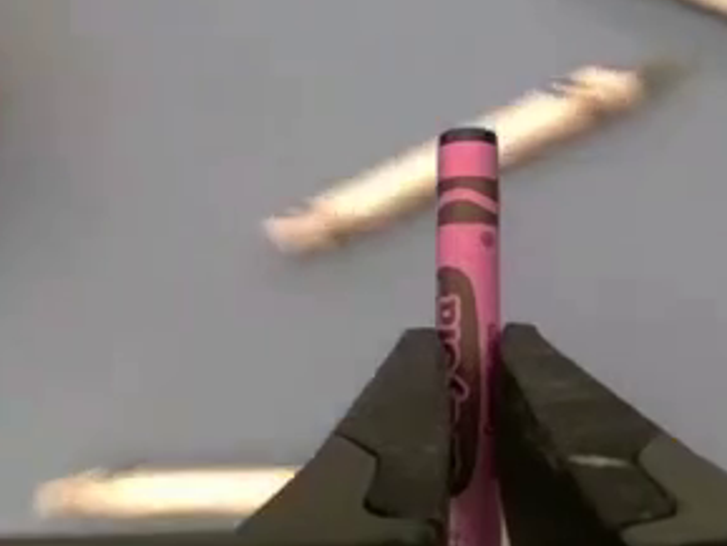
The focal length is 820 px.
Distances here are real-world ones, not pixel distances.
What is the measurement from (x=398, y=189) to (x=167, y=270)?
57mm

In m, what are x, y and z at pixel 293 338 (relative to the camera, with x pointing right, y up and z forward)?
(-0.015, -0.014, 0.180)

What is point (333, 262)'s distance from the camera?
0.181m

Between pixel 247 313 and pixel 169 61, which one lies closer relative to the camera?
pixel 247 313

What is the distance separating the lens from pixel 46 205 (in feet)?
0.664

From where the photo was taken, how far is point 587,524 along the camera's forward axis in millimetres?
67

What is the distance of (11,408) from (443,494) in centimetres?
15.3

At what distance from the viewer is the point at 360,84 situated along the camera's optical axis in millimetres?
190

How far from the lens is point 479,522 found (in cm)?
9.5

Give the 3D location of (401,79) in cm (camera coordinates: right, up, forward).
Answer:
(0.9, 4.5, 18.8)

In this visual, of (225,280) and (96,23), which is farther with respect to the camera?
(96,23)

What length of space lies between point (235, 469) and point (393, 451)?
111 mm

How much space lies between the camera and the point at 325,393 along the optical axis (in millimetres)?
175

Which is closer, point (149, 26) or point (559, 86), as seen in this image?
point (559, 86)

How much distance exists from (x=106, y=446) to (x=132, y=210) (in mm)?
55

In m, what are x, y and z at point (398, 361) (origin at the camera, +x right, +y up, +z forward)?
(0.004, -0.010, 0.094)

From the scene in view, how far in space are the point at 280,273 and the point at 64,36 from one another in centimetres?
9.0

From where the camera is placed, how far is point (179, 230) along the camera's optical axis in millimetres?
192

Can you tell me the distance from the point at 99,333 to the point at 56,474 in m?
0.032

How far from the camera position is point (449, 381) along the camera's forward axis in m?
0.090

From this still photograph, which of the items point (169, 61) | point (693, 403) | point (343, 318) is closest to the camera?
point (693, 403)

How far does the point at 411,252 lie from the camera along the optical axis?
0.583 feet

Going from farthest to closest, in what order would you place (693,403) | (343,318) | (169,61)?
(169,61), (343,318), (693,403)
